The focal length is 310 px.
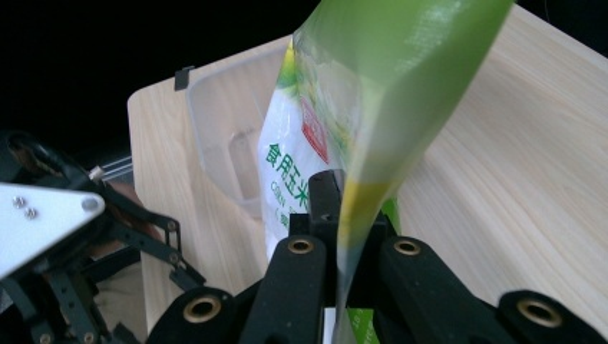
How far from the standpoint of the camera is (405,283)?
0.059 meters

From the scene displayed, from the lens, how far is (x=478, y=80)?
399 millimetres

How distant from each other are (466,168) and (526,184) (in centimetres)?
5.7

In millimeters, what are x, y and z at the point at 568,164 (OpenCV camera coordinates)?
(273, -8, 319)

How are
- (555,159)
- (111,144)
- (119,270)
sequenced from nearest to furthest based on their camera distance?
1. (555,159)
2. (119,270)
3. (111,144)

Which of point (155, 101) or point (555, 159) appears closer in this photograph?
point (555, 159)

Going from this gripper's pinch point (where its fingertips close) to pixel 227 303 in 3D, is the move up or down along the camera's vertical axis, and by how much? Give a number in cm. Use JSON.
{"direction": "down", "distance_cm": 1.8}

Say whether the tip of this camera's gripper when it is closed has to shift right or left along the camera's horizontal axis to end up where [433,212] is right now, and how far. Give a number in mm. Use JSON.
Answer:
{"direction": "right", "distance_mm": 120}

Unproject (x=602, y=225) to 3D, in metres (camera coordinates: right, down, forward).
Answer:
(0.271, 0.049, 0.281)

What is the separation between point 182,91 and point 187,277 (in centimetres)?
32.4

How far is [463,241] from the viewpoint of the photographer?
0.949 ft

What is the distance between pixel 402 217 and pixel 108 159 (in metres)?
1.268

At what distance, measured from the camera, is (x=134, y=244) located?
0.211m

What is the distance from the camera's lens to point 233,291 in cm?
29.2

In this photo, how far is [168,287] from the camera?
0.301 metres

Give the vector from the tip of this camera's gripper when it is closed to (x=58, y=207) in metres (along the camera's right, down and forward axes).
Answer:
(-0.148, 0.014, 0.063)

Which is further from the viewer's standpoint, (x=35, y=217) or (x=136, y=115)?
(x=136, y=115)

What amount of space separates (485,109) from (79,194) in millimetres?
409

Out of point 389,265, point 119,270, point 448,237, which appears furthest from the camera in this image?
point 119,270

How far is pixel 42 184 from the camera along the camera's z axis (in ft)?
0.608

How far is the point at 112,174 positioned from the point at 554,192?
1358mm

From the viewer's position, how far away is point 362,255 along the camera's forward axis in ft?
0.255

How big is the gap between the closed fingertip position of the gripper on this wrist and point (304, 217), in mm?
24

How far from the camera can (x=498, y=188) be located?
314 mm

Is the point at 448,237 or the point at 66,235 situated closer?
the point at 66,235

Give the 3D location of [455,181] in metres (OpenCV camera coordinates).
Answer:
(0.159, 0.010, 0.325)

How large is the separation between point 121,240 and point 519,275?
317mm
